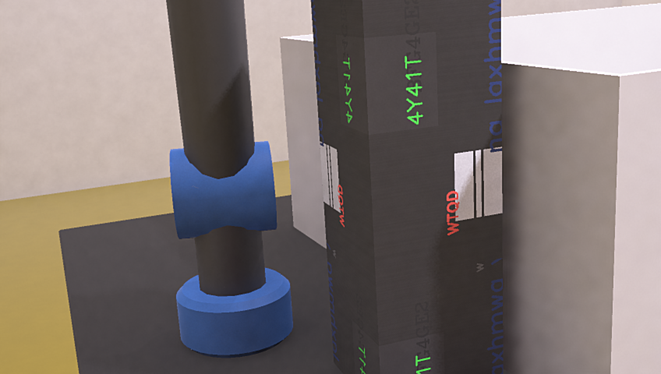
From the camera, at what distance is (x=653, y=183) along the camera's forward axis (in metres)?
0.353

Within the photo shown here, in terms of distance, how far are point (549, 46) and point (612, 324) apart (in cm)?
49.3

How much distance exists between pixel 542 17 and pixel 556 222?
17.94 inches

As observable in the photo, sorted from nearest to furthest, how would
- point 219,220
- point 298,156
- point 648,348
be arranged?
point 648,348
point 219,220
point 298,156

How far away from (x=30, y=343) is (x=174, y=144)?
189.9 cm

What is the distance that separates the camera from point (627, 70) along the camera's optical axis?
848 millimetres

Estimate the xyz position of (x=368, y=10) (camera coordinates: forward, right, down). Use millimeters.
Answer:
(352, 17, -78)

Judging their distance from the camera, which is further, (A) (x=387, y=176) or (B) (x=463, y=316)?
(B) (x=463, y=316)

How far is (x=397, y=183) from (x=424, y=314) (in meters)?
0.070

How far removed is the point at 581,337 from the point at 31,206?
3509 mm

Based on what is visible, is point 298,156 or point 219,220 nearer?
point 219,220

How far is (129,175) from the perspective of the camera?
3.908 metres

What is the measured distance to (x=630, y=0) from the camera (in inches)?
184.75

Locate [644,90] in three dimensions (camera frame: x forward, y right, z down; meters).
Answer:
(0.339, 0.133, -0.041)

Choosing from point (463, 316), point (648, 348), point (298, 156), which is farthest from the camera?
point (298, 156)

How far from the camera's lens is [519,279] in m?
0.420

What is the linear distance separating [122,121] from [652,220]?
367.9 cm

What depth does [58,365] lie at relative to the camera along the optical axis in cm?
202.9

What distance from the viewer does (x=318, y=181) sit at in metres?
0.658

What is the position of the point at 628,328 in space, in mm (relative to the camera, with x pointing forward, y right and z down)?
(365, 136, 64)

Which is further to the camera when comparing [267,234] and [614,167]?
[267,234]

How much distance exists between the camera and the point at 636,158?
0.345 m

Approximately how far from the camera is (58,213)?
3.446m
